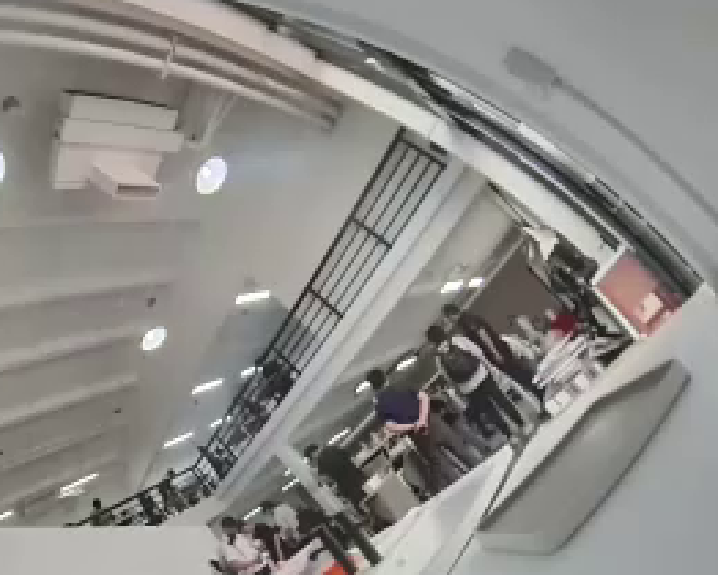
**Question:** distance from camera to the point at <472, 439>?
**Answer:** 4.42 m.

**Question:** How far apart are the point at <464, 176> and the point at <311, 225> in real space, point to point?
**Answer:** 2.12 m.

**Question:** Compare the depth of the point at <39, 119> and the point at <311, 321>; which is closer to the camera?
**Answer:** The point at <39, 119>.

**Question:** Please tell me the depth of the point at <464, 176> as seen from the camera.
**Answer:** 5.64 m.

